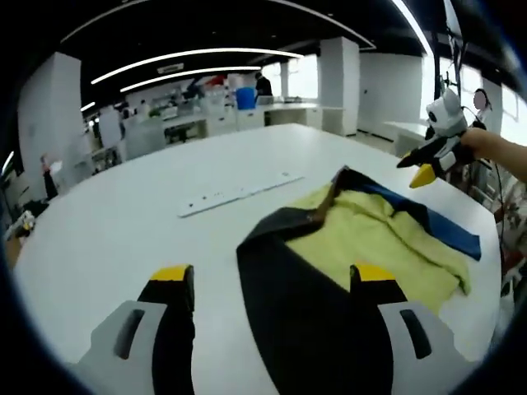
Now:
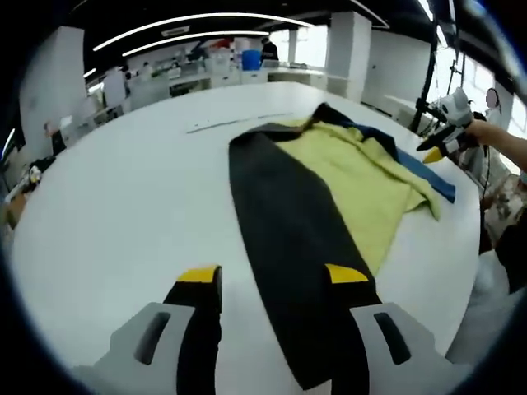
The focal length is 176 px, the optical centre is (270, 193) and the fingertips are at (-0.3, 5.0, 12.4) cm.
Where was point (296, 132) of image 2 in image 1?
[318, 221]
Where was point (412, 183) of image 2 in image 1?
[447, 265]
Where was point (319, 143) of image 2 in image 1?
[344, 230]
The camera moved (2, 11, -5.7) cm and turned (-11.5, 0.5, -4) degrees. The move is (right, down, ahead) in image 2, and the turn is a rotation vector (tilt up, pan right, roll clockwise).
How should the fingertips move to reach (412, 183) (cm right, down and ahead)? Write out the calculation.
Same point in image 1: (447, 265)
Lens distortion: too large to triangulate
Depth ~ 22.4 cm
Right of the camera ~ 23.8 cm
Down from the camera ~ -1.8 cm
From the fingertips = (right, down, depth) - fingertips = (23.8, -1.8, 22.4) - (-0.3, 5.0, 12.4) = (24.1, -6.8, 10.0) cm
Between the fingers? no
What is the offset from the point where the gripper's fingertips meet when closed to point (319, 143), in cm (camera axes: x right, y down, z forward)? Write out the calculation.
Same point in image 1: (344, 230)
Lens distortion: too large to triangulate
Depth ~ 31.1 cm
Right of the camera ~ 9.1 cm
Down from the camera ~ -9.4 cm
From the fingertips = (right, down, depth) - fingertips = (9.1, -9.4, 31.1) - (-0.3, 5.0, 12.4) = (9.4, -14.4, 18.7) cm
Between the fingers? no
